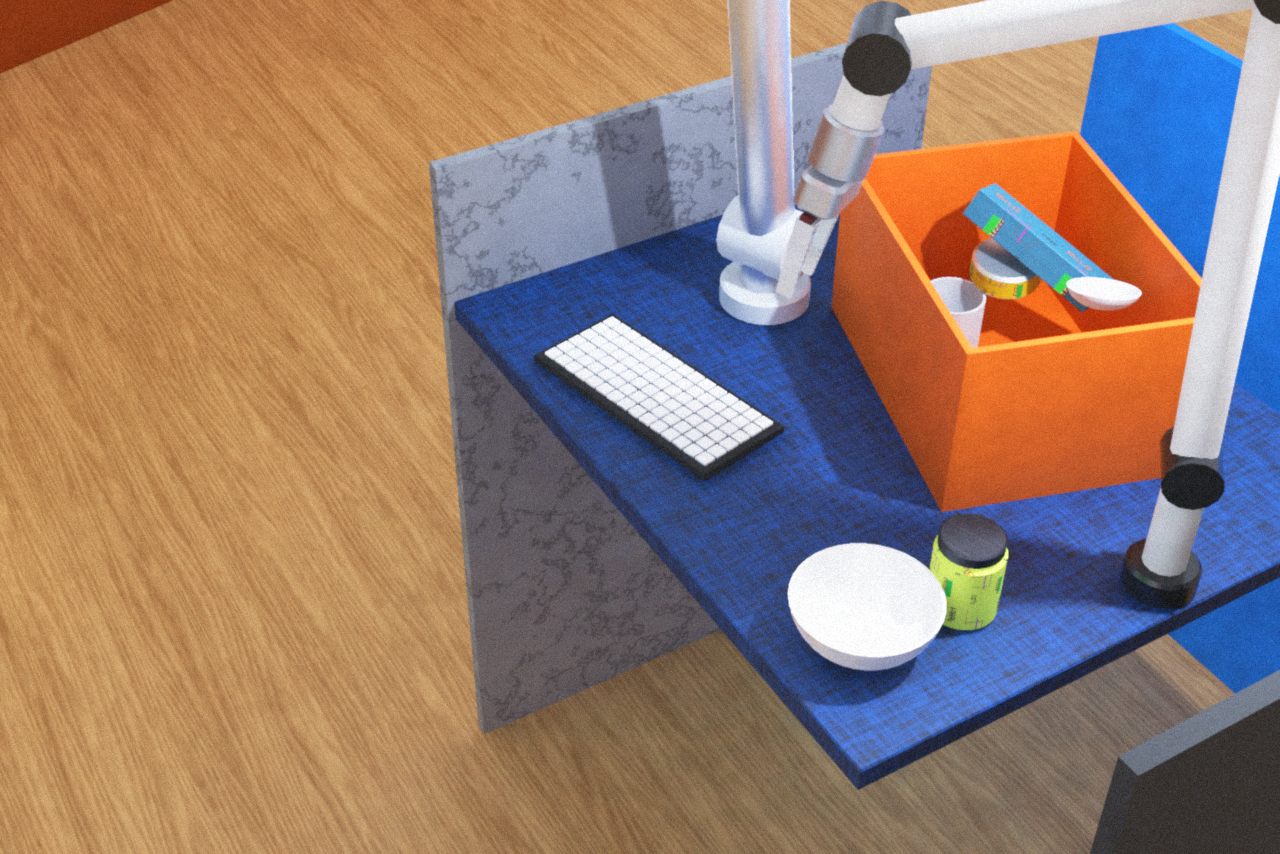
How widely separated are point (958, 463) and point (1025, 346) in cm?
15.9

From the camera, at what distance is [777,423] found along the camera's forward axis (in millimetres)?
1946

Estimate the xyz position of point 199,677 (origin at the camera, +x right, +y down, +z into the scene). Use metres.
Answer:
(-0.738, 0.420, 2.789)

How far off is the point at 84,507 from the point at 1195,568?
2.123 m

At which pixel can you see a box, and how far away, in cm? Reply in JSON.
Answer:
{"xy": [1031, 240], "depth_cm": 196.1}

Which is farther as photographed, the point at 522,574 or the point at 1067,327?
the point at 522,574

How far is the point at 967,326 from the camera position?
200.4 cm

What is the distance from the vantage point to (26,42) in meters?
4.432

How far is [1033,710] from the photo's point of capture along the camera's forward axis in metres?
2.742

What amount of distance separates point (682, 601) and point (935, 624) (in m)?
1.137

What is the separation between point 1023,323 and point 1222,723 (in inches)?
38.45

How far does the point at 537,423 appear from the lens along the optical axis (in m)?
2.360

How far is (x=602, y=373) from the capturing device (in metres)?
2.012

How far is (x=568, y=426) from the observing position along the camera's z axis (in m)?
1.962

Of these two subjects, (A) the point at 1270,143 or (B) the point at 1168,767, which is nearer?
(B) the point at 1168,767

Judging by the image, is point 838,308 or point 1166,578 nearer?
point 1166,578

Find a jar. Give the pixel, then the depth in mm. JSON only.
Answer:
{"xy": [970, 569], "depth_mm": 1656}

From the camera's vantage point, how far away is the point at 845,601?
5.681 feet

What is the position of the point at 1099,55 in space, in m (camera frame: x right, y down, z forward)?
(0.707, -0.571, 2.560)
